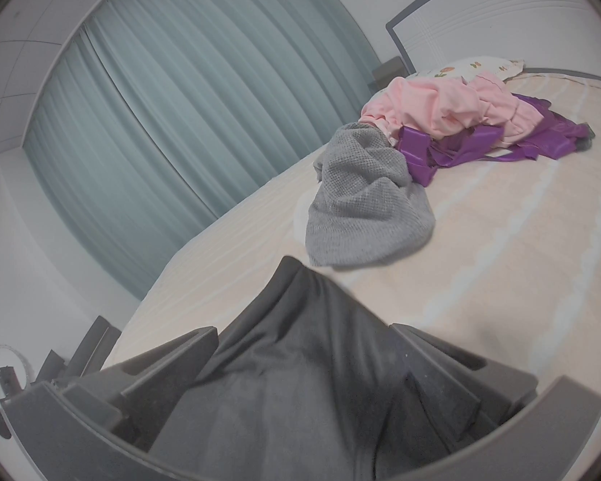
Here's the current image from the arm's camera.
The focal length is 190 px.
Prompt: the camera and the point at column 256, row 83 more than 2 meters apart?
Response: no

